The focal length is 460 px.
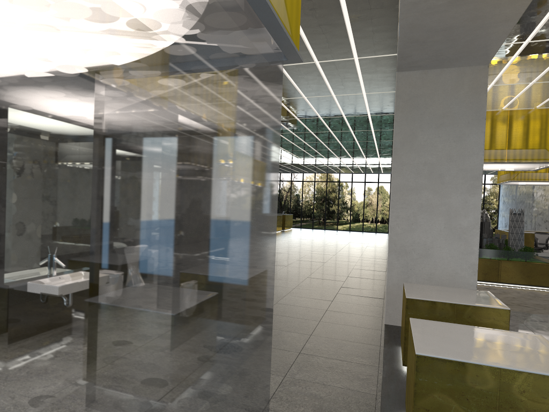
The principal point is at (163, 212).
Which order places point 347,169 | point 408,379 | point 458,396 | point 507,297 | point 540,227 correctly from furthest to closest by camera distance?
1. point 347,169
2. point 540,227
3. point 507,297
4. point 408,379
5. point 458,396

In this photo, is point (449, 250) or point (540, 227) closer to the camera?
point (449, 250)

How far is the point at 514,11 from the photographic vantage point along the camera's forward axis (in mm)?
6543

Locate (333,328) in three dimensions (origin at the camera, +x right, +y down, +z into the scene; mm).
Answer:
(3455, 2348, 9300)

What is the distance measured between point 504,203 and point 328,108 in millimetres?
33150

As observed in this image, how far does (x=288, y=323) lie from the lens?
9.54 meters

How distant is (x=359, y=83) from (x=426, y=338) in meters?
9.69

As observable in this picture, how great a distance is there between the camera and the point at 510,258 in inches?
622

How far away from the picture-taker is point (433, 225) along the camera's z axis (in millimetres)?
9403

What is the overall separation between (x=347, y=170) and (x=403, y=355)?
39.5 meters

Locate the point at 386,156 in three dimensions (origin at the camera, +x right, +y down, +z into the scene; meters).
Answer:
(14.84, -3.73, 30.43)

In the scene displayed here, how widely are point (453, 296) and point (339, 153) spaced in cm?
2380

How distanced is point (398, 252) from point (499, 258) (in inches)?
362

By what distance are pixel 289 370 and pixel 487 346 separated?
9.36ft

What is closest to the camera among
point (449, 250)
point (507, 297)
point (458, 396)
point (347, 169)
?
point (458, 396)

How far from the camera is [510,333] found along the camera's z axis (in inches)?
198

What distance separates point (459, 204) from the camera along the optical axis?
9.20 meters

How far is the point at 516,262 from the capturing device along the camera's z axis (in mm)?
15453

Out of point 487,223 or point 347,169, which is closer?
point 487,223

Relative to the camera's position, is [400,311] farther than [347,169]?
No

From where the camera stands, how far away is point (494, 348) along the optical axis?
14.6 ft

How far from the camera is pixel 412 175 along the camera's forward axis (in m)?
9.57

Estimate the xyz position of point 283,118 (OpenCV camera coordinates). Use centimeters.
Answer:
(483, -376, 1828)
